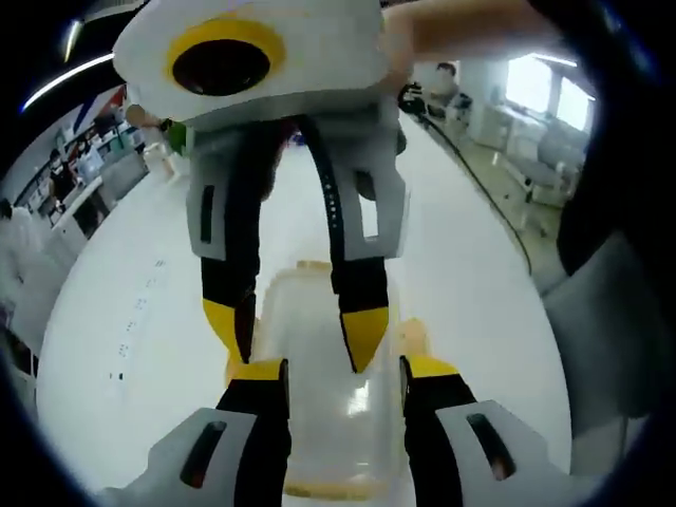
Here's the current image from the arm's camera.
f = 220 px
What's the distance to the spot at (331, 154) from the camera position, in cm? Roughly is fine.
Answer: 8 cm
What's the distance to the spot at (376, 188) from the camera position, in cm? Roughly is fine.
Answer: 8 cm
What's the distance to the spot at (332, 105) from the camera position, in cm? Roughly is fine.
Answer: 6 cm
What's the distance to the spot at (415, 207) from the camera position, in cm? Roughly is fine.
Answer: 36 cm
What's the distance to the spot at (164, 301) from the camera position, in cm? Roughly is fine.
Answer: 24 cm
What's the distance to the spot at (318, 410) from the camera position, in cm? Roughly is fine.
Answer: 17 cm
